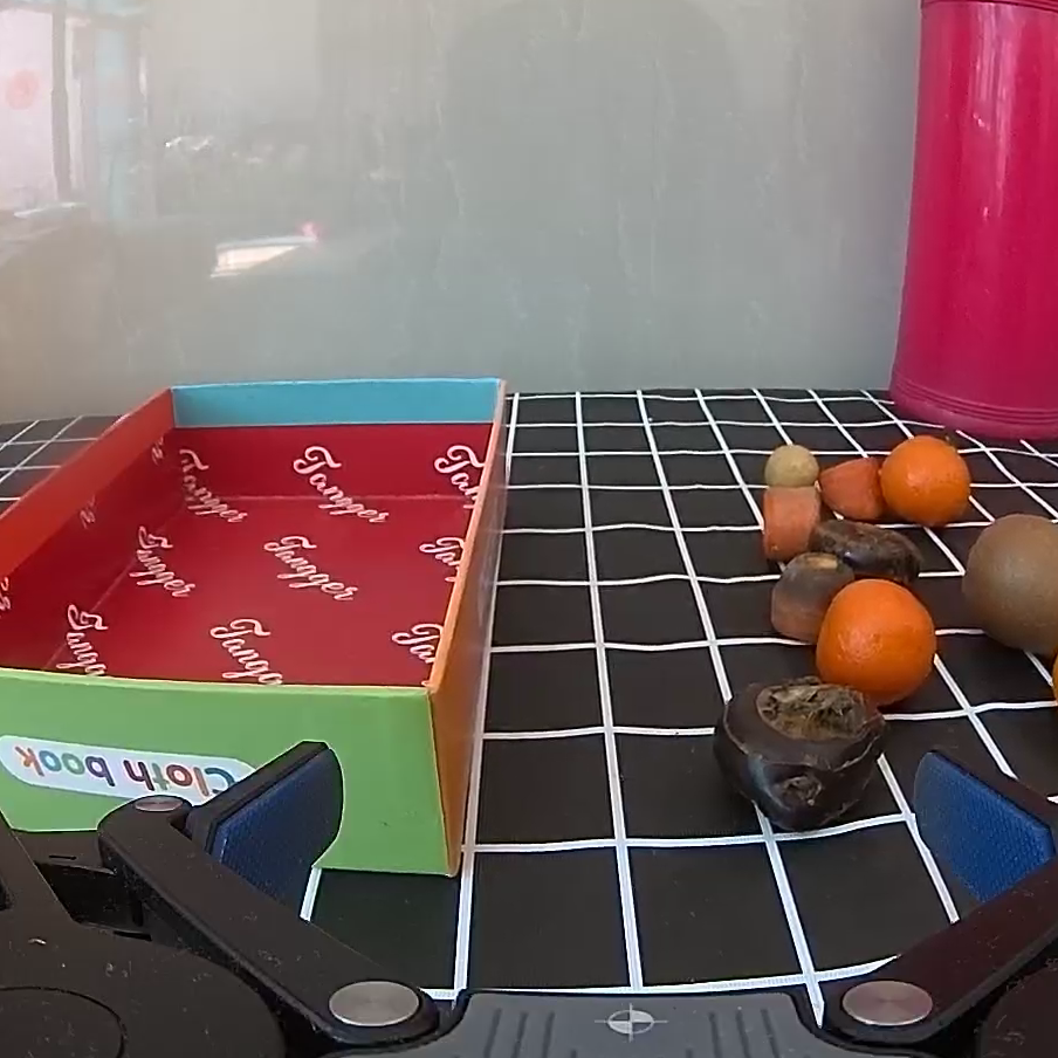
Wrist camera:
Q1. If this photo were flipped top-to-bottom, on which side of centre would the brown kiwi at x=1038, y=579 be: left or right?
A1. right

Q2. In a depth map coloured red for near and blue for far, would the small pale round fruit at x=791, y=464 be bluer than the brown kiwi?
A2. yes

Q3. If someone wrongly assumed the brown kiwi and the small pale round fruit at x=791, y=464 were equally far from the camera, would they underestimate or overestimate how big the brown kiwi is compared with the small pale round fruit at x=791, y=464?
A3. overestimate

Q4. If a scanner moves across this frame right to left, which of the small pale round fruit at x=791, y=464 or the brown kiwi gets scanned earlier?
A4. the brown kiwi

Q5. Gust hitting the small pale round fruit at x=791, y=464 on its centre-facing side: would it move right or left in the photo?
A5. right

